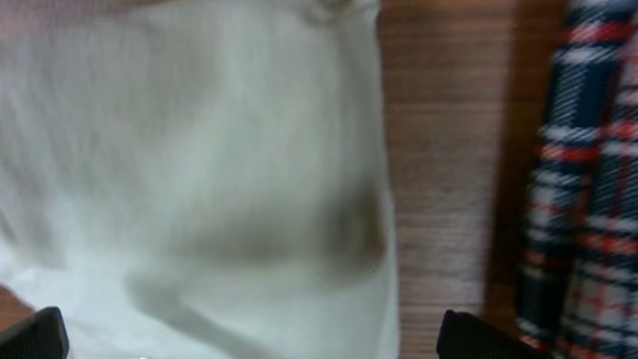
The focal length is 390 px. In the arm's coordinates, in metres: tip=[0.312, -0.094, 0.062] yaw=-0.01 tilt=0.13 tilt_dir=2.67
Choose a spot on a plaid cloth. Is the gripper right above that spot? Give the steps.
Plaid cloth: pixel (585, 261)
Spot straight below the gripper: (284, 206)
Gap right in the picture ≈ 0.096 m
Gap up in the picture ≈ 0.003 m
Picture right, in the arm's axes = (cos(yaw), sin(yaw)) = (cos(-0.01), sin(-0.01)) = (1.000, -0.010)
Picture up, in the arm's axes = (-sin(yaw), cos(yaw)) = (0.010, 1.000)
Move = gap right × picture right + gap up × picture up = 0.096 × (1.000, -0.010) + 0.003 × (0.010, 1.000) = (0.096, 0.002) m
New position = tip + move = (0.312, -0.094) + (0.096, 0.002) = (0.408, -0.092) m
Length of the move = √(0.096² + 0.002²) = 0.096 m
Lined up (within 0.02 m)? 0.096 ≥ 0.02, so no
